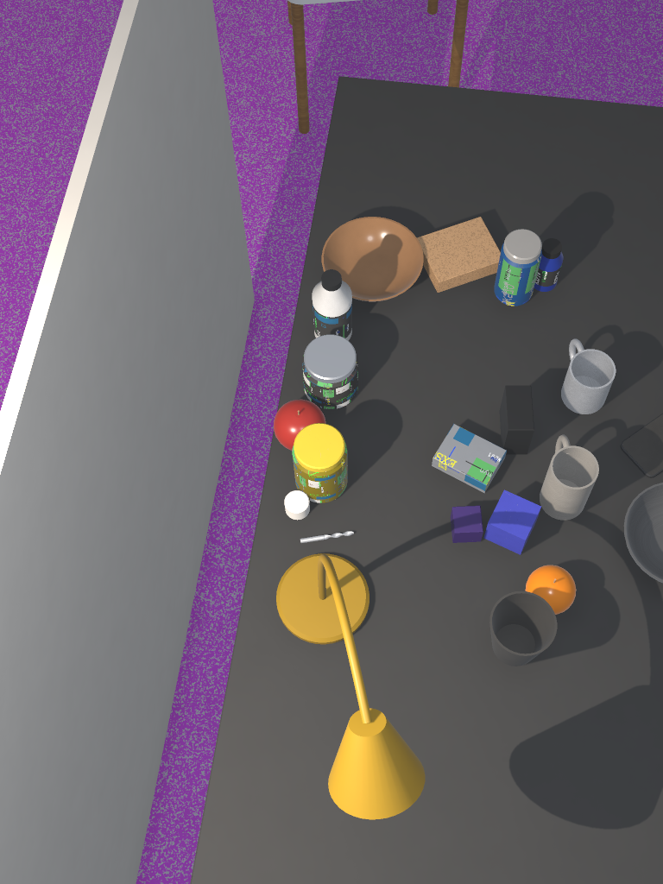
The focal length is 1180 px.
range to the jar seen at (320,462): 5.4 feet
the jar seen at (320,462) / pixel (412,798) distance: 1.7 feet
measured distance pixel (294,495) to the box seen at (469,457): 0.9 feet
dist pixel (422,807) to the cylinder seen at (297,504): 1.5 feet
